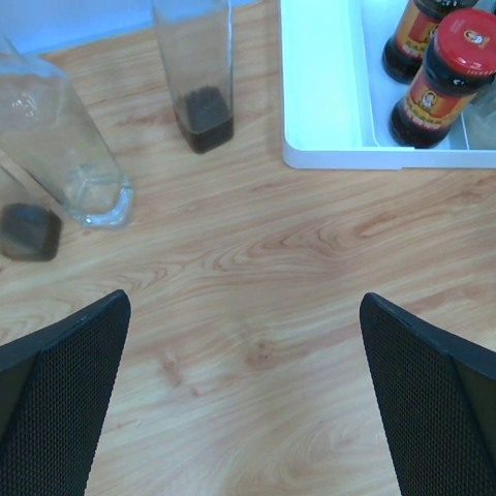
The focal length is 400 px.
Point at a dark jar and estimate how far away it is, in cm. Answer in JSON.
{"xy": [472, 45], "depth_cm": 33.7}
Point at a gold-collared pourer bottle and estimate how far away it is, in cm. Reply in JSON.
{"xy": [31, 111], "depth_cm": 25.3}
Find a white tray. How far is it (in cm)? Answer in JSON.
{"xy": [339, 93], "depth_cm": 48.4}
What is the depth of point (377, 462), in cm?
36.8
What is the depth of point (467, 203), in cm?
44.6
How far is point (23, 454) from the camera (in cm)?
8.0
